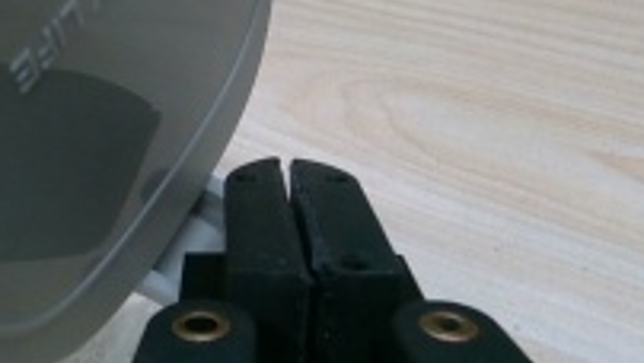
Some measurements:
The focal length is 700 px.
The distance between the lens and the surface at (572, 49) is 10.2 in.
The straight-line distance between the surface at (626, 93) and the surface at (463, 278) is 3.7 in.
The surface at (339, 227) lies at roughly 3.5 in from the camera.
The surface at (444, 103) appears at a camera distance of 9.7 in.
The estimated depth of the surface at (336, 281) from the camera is 3.1 in.
